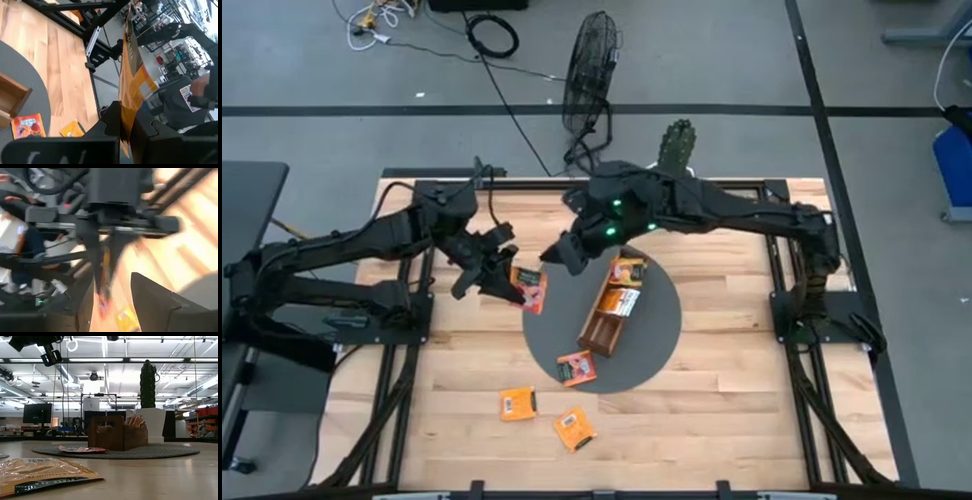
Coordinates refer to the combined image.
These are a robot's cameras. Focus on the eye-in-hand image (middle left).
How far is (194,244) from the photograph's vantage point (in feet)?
1.421

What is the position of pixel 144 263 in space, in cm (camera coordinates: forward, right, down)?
(50.6, 10.8, 4.3)

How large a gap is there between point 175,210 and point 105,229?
0.392 m

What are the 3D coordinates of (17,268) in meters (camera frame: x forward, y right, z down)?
(0.502, -0.297, 0.060)

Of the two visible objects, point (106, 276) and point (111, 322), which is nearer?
point (106, 276)

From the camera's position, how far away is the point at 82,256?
1.855ft

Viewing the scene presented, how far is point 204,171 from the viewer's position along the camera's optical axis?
0.481 metres

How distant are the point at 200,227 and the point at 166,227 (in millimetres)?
301

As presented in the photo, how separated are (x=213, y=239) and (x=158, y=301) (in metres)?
0.416

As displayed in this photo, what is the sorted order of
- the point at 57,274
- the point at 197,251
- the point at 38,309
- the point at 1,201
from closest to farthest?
the point at 197,251
the point at 57,274
the point at 38,309
the point at 1,201

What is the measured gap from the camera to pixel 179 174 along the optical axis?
0.523 meters

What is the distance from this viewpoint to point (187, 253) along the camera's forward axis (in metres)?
0.435

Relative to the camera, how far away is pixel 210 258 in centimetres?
39.7

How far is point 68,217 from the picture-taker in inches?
7.66

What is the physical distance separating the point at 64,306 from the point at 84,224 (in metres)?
0.133

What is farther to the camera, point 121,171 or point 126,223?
point 126,223

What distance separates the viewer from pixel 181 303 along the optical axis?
2.64 inches
